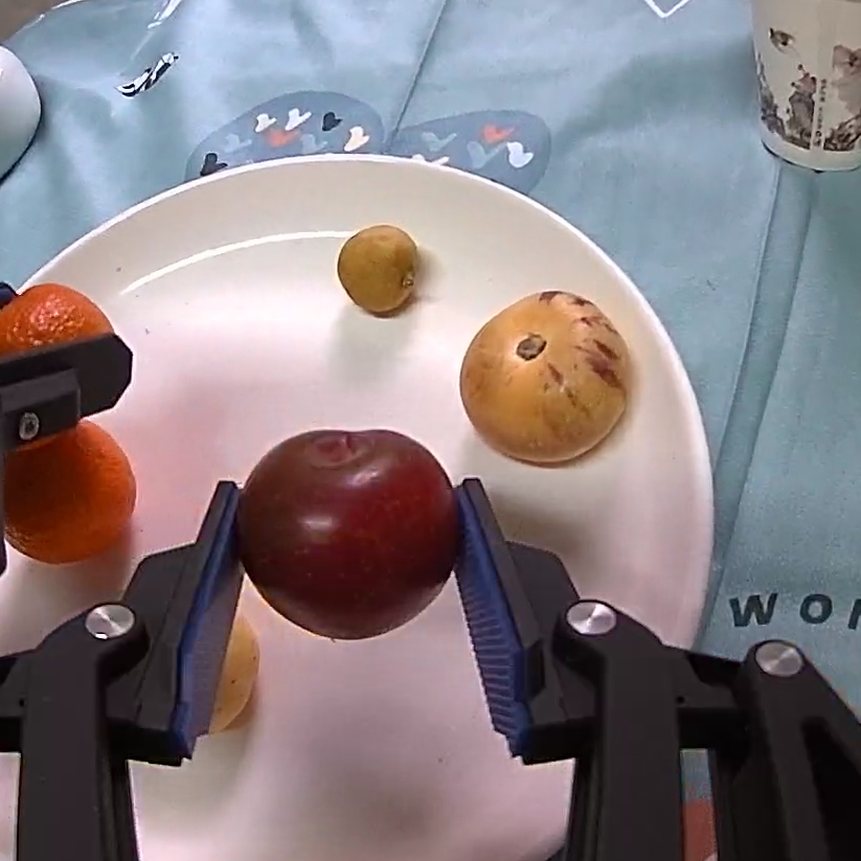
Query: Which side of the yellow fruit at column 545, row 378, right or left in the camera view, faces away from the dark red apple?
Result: right
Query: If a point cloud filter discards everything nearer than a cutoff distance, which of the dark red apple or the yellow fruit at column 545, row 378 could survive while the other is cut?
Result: the yellow fruit
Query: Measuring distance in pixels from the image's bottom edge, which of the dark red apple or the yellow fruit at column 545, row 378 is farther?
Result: the yellow fruit
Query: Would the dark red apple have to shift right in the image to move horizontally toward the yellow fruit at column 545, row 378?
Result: yes
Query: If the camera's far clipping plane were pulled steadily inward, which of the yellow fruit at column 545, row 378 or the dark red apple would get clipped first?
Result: the yellow fruit
